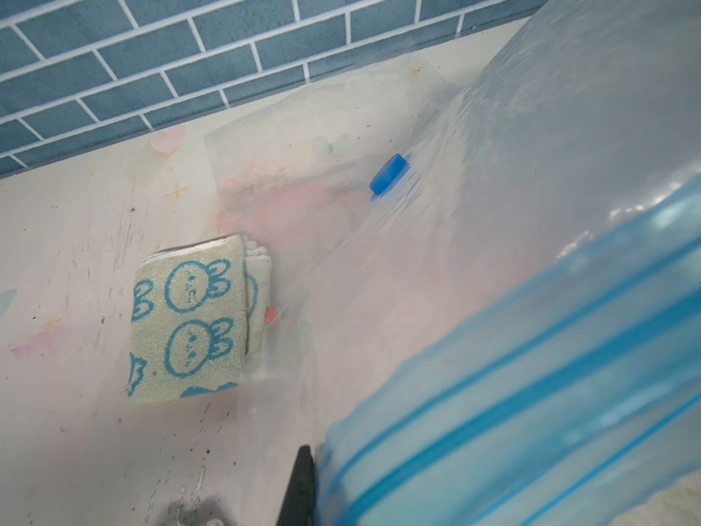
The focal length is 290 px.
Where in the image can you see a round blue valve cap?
[389, 173]

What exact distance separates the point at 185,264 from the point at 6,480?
0.770 feet

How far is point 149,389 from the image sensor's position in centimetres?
22.0

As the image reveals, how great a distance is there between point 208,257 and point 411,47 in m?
0.373

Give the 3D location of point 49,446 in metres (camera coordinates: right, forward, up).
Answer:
(-0.272, 0.224, -0.154)

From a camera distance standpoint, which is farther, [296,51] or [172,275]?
[296,51]

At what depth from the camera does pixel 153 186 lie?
34.6cm

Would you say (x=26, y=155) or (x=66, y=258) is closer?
(x=66, y=258)

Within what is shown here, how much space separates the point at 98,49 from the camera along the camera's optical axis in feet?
1.066

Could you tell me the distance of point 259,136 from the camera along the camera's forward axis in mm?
368

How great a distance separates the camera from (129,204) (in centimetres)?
33.7

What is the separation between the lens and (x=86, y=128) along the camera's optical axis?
389mm

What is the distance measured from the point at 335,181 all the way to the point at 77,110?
14.65 inches

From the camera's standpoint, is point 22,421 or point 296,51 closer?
point 22,421

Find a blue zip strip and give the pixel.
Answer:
(544, 385)

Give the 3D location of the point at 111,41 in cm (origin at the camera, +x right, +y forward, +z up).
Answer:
(-27.7, 32.3, 23.9)

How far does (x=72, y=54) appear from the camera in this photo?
1.057 ft

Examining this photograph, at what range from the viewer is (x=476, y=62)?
399 millimetres

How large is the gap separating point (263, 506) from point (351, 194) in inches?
10.72
